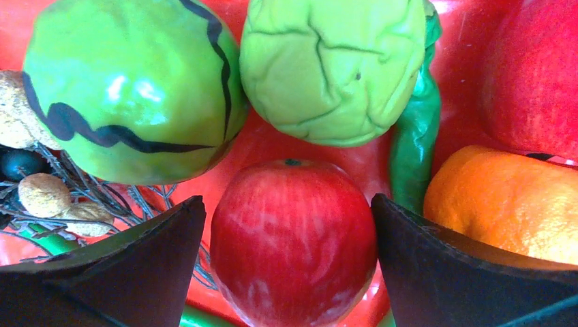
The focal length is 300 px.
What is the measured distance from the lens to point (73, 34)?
86 millimetres

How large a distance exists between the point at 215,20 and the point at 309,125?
2.07 inches

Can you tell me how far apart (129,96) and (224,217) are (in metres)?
0.06

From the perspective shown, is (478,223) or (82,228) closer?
(478,223)

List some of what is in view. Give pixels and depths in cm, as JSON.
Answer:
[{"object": "green striped melon", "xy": [129, 88], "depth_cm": 8.7}, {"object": "green pepper", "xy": [416, 136], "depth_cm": 13.6}, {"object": "orange", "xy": [504, 204], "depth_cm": 10.0}, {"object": "red apple", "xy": [293, 252], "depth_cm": 10.5}]

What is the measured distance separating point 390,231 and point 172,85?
0.317 ft

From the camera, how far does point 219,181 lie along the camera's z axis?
181mm

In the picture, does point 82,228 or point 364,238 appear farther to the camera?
point 82,228

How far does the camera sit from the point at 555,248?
3.60 inches

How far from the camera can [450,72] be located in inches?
5.55

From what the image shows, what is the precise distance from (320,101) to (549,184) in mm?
79

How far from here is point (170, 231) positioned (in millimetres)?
105

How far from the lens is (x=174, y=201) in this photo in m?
0.19

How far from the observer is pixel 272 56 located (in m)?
0.09

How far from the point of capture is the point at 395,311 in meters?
0.11

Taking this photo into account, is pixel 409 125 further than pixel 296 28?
Yes

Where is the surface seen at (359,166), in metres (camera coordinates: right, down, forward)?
(0.039, 0.000, 0.164)

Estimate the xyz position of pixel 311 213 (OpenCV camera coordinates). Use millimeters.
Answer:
(8, 18, 110)
